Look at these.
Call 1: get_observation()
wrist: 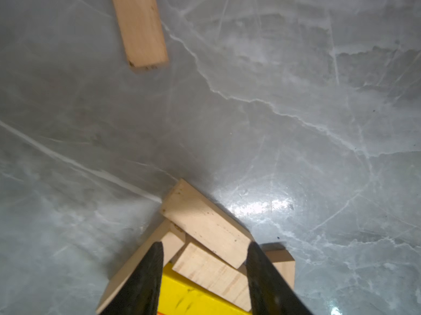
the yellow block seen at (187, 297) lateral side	left
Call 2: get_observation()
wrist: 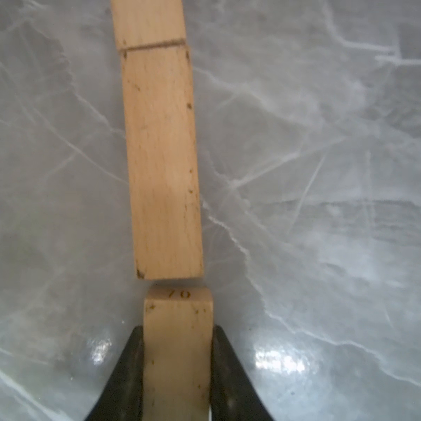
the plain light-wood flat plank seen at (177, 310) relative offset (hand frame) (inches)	right 0.0, up 0.8, back 0.1
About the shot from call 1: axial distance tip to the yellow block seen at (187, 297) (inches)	0.6
